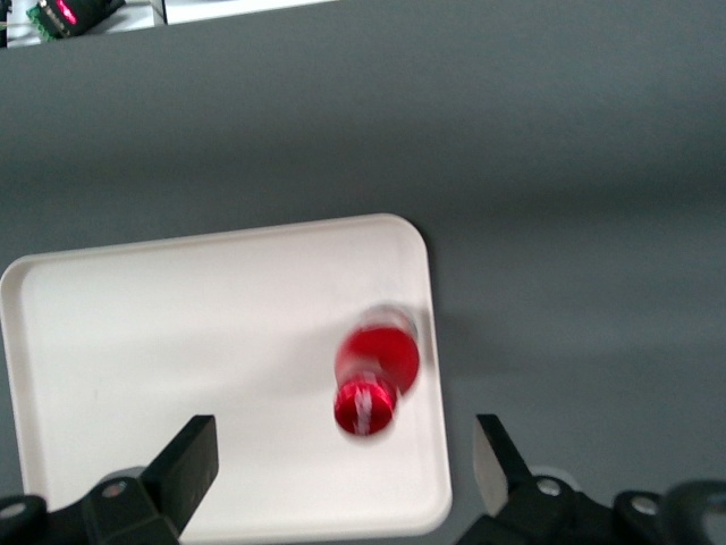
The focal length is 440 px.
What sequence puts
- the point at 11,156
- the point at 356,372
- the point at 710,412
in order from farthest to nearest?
1. the point at 11,156
2. the point at 710,412
3. the point at 356,372

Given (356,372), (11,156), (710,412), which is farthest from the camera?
(11,156)

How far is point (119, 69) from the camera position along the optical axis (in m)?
0.38

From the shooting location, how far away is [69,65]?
37.9 centimetres

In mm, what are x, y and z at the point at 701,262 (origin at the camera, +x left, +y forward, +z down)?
(-270, 350, -8)

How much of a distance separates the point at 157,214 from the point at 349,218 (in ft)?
0.56

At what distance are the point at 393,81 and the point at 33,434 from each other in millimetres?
449

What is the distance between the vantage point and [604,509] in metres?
0.10

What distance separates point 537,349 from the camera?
1.188ft

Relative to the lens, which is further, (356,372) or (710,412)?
(710,412)

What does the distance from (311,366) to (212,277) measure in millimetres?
114

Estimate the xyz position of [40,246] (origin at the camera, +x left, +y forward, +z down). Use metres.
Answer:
(0.294, 0.388, -0.023)

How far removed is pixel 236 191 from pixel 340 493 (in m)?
0.28

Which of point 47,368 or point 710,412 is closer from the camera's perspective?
point 710,412

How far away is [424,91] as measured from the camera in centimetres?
35.9

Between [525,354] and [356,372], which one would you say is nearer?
[356,372]

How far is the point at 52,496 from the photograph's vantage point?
397mm

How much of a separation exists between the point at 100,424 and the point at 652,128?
53.5 centimetres

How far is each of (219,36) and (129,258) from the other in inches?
8.11

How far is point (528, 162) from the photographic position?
356 mm

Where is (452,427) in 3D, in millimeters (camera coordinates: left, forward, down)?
(-71, 370, 131)

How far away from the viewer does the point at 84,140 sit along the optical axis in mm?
381

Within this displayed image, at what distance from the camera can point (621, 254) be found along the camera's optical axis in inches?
13.95
